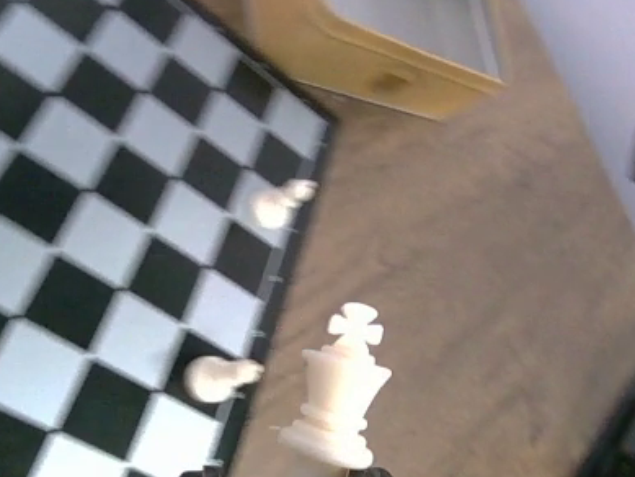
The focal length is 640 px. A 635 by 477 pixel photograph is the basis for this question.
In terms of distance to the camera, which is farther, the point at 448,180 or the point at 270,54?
the point at 448,180

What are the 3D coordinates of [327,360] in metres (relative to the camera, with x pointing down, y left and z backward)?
(0.017, -0.001, -0.087)

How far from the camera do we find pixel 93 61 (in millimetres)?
292

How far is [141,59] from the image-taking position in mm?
310

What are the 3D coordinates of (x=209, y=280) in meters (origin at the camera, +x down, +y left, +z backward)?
(0.019, 0.050, -0.293)

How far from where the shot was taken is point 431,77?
0.43 m

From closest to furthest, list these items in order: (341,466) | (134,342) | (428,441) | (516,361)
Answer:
(341,466), (134,342), (428,441), (516,361)

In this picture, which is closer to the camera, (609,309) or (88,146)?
(88,146)

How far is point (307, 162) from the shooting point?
1.188 ft

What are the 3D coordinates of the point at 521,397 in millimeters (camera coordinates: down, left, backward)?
(111, -142, -448)

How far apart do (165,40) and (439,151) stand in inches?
9.12

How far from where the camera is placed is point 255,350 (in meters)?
0.30

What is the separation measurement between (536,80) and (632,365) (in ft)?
0.91

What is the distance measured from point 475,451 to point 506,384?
0.06m

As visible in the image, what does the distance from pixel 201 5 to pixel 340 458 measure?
315mm

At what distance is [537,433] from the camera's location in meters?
0.45

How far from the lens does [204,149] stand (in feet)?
1.04

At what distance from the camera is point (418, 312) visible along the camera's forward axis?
0.41 meters

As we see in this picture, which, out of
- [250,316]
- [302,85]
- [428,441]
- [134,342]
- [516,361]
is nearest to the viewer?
[134,342]

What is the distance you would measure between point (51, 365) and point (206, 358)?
0.07 metres

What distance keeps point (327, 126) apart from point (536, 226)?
9.44 inches

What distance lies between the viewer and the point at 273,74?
1.210 ft

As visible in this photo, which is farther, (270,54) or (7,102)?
(270,54)
